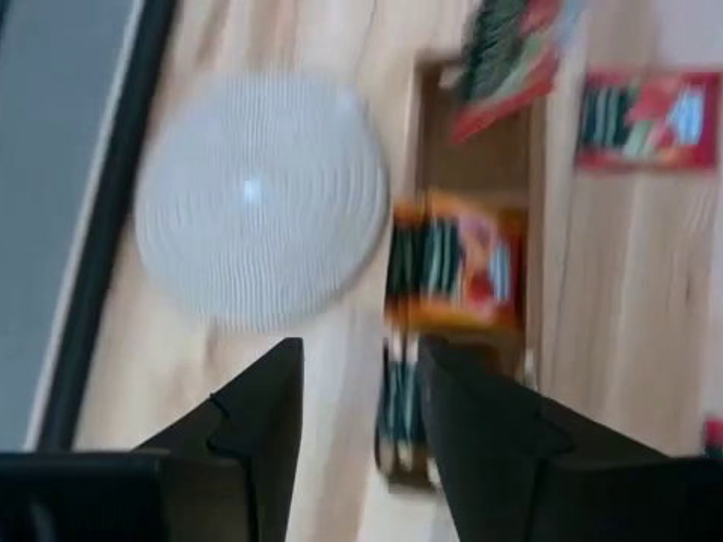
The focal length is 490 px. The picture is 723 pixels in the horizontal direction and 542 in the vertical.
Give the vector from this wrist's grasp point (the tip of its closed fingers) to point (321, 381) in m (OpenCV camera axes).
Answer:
(-0.028, 0.054, 0.217)

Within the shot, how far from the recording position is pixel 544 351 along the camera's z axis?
305 millimetres

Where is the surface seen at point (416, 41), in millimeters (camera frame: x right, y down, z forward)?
(39, -165, 356)

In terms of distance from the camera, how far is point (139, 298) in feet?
1.19

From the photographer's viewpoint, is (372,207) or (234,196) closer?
(372,207)

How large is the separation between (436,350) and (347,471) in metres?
0.24

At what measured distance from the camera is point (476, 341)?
265 mm

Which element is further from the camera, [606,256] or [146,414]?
[146,414]

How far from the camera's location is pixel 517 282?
284 mm

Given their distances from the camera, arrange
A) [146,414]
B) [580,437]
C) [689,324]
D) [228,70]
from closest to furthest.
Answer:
[580,437]
[689,324]
[146,414]
[228,70]

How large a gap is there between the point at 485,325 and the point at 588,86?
0.17 m

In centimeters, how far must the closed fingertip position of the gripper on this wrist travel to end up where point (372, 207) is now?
23.2

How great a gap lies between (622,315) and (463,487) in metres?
0.26

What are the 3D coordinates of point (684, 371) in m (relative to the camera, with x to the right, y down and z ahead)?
(0.181, 0.056, 0.288)

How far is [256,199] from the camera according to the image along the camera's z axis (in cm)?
35.0

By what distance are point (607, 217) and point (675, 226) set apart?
0.04 metres

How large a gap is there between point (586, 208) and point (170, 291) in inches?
11.32

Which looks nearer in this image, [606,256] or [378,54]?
[606,256]

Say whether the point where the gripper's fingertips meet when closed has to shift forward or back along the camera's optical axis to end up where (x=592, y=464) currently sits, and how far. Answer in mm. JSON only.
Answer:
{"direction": "back", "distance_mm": 52}

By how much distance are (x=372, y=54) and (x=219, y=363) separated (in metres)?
0.25

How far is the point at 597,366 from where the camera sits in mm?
297

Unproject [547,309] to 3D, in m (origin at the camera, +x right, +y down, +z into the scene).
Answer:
(0.113, 0.024, 0.308)

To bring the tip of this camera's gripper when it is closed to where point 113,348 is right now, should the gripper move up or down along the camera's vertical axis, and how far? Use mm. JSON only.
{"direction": "down", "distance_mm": 40}

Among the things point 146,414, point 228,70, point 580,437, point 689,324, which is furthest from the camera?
point 228,70

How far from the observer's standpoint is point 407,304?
0.26 metres

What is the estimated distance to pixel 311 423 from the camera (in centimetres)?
32.3

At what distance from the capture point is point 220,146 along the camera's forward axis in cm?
36.4
